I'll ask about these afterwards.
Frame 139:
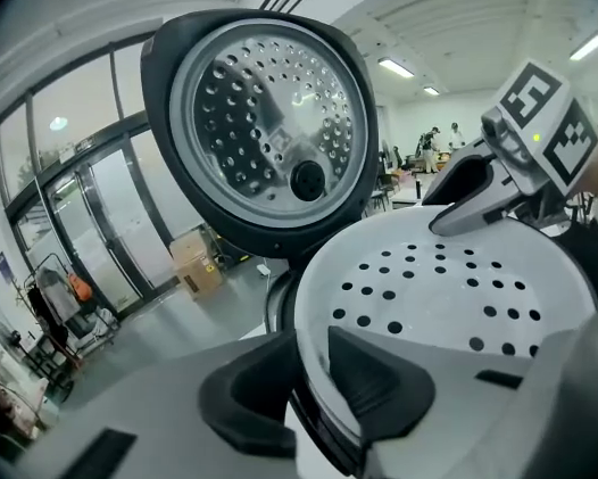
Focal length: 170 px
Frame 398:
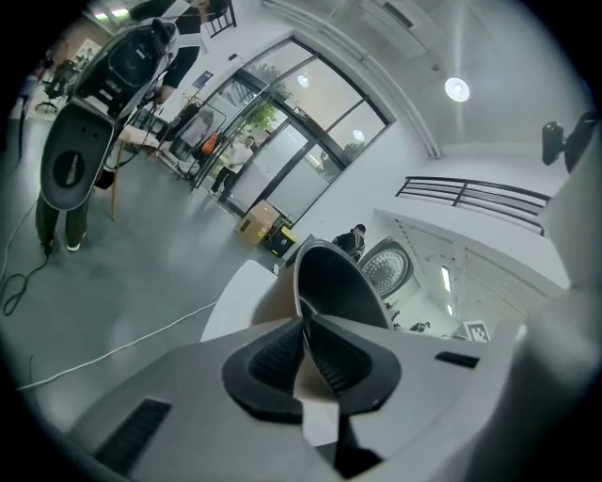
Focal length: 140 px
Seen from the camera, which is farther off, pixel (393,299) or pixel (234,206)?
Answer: Pixel (393,299), I'd say.
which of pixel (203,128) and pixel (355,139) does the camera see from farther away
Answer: Pixel (355,139) is deeper.
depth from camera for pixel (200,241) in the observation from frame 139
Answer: 2.24 m, roughly.
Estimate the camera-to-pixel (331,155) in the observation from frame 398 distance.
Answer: I'd say 2.95 m.
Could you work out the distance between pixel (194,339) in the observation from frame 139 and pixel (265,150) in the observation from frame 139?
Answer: 1.96 m
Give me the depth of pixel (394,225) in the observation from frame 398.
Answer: The camera is 3.51 m from pixel (394,225) in the observation from frame 398.
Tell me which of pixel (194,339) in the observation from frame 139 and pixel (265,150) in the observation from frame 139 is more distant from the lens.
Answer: Pixel (194,339) in the observation from frame 139 is further.
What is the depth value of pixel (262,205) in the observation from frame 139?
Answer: 0.16 m.
